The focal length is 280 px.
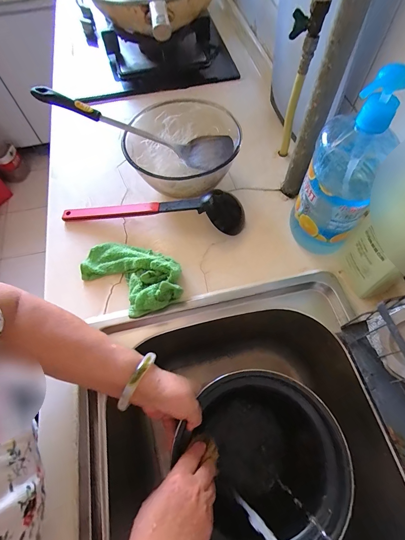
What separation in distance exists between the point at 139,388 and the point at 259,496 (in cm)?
30.1

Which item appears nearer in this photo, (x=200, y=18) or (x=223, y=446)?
(x=223, y=446)

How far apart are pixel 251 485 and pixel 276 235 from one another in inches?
17.00

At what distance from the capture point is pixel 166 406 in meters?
0.36

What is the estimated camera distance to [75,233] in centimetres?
51.0

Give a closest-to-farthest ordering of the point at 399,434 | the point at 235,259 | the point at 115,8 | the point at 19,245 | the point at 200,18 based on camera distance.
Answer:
the point at 399,434 < the point at 235,259 < the point at 115,8 < the point at 200,18 < the point at 19,245

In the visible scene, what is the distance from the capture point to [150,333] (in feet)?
1.46

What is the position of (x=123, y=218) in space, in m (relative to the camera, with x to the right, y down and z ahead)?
(-0.145, -0.094, 0.514)

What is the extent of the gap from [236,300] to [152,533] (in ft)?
0.98

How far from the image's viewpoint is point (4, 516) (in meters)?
0.21

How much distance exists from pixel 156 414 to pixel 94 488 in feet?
0.39

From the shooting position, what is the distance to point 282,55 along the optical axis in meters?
0.55

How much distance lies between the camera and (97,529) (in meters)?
0.34

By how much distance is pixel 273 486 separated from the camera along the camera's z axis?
1.518 ft

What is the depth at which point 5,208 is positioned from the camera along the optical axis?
4.440 feet

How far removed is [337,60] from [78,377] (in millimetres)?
508

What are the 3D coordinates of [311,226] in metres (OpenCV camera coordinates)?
(0.173, -0.069, 0.442)

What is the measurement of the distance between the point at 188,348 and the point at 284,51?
0.62 meters

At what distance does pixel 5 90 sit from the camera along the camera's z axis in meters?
1.01

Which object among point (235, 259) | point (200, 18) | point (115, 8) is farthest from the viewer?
point (200, 18)

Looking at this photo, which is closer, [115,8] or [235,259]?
[235,259]

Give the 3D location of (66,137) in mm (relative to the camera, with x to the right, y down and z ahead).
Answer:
(-263, -257, 542)

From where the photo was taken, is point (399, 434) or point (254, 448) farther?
point (254, 448)
